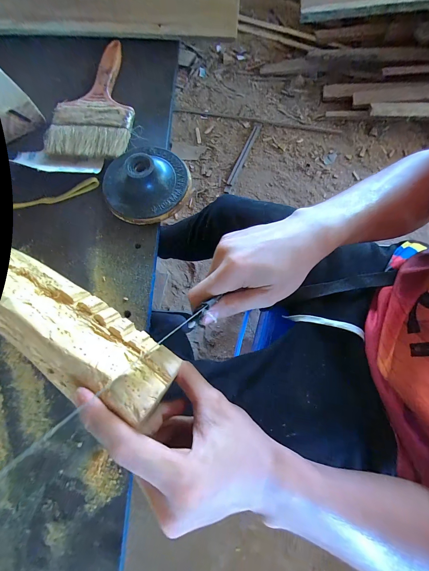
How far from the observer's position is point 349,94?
1190 millimetres

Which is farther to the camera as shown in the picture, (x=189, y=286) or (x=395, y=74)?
(x=395, y=74)

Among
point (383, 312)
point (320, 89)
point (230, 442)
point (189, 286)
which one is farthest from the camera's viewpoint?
point (320, 89)

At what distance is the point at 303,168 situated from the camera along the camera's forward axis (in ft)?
3.802

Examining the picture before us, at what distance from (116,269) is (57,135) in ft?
0.561

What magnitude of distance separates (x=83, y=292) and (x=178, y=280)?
0.829m

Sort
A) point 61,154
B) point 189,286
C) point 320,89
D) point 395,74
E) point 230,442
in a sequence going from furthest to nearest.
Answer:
point 320,89 > point 395,74 > point 189,286 > point 61,154 > point 230,442

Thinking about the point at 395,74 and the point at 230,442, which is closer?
the point at 230,442

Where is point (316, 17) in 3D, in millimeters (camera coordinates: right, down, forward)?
(450, -1183, 1063)

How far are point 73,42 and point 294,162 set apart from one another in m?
1.048

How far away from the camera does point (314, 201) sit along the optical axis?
111.9cm

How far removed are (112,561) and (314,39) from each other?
2029 mm

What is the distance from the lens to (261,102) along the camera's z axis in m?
1.323

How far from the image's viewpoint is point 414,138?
1.129 meters

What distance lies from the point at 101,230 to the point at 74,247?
0.032 meters

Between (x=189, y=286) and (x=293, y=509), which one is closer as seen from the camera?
(x=293, y=509)

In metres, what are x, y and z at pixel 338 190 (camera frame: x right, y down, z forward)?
(0.583, -0.450, 1.140)

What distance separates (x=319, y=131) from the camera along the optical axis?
4.021 ft

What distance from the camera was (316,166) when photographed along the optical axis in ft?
3.799

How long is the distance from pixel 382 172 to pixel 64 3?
44.2 centimetres

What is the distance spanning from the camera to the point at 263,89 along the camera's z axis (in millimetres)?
1345

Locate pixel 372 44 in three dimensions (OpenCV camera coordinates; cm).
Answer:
(79.1, -120.8, 120.8)

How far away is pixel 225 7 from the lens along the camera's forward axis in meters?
0.293
